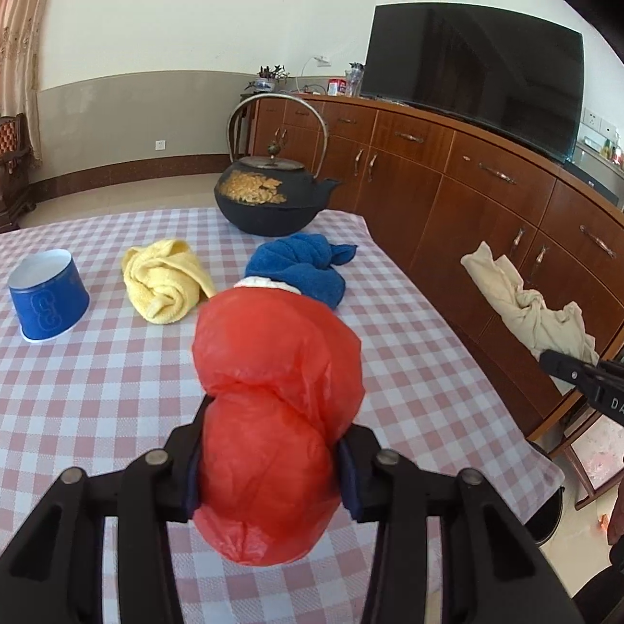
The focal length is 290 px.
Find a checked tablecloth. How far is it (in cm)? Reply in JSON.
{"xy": [39, 383], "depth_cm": 17.3}
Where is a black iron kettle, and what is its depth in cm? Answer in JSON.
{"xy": [269, 197], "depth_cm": 31.9}
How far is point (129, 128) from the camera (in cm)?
176.3
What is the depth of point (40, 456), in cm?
13.3
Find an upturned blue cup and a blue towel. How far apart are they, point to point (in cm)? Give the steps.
Upturned blue cup: pixel (49, 301), depth: about 19.4 cm
Blue towel: pixel (304, 268), depth: about 25.0 cm
Offset in the image plane: about 21.6 cm
Depth offset = 25.0 - 19.4 = 5.6 cm
Distance = sqrt(offset in the image plane^2 + depth offset^2) = sqrt(21.6^2 + 5.6^2) = 22.3 cm
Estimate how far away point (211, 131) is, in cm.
208.8
